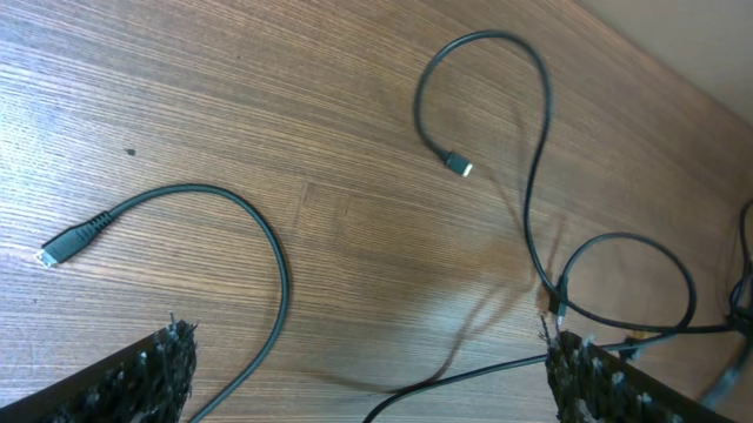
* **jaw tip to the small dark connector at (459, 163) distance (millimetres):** 289
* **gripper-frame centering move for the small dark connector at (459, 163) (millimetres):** 78 right, 45 down
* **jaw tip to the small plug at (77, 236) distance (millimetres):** 237
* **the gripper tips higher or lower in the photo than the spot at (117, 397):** higher
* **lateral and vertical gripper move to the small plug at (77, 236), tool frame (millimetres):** 189 left, 46 down
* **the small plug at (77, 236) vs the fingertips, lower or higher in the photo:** higher
